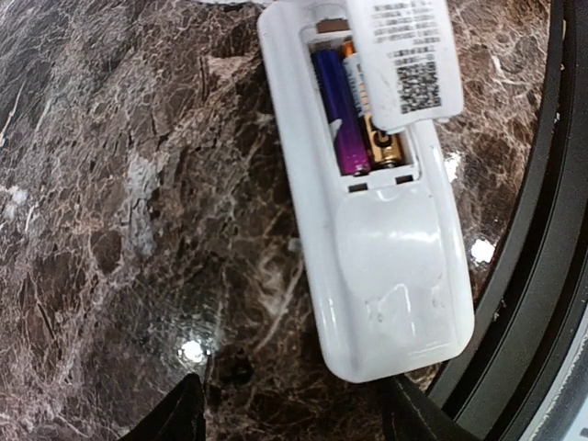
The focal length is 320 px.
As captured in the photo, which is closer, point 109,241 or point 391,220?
point 391,220

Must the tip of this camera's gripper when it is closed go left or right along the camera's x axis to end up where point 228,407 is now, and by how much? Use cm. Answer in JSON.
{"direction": "left", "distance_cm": 2.3}

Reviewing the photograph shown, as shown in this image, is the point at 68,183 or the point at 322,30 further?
the point at 68,183

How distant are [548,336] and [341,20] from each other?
0.143 m

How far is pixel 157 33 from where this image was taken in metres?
0.118

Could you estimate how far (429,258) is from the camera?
80 mm

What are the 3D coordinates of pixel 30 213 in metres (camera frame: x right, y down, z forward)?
(-0.118, -0.004, 0.113)

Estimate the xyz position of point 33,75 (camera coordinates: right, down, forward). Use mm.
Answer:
(-141, -81, 123)

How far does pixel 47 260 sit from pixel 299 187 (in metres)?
0.113

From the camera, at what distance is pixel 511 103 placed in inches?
4.05

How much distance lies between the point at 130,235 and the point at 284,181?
6.0 centimetres

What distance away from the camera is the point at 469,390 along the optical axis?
92mm

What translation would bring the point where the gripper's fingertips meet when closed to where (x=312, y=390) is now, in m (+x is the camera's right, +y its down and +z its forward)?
(0.007, 0.003, 0.004)

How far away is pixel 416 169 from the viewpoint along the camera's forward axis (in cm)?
8.2

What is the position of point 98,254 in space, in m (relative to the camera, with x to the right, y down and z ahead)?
(-0.073, 0.013, 0.108)

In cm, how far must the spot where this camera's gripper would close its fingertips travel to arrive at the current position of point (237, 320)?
3.0

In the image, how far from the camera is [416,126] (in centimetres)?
8.4

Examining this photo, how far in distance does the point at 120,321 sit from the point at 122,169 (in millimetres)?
58

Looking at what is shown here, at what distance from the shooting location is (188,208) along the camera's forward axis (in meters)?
0.107

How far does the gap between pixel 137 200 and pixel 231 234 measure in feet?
0.128

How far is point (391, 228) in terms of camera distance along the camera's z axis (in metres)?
0.080

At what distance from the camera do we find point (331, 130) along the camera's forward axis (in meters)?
0.086

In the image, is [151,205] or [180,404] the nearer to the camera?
[180,404]

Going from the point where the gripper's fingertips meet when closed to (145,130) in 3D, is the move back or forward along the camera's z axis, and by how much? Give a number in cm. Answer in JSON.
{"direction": "forward", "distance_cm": 1.9}

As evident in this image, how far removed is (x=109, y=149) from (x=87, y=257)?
4.4 centimetres
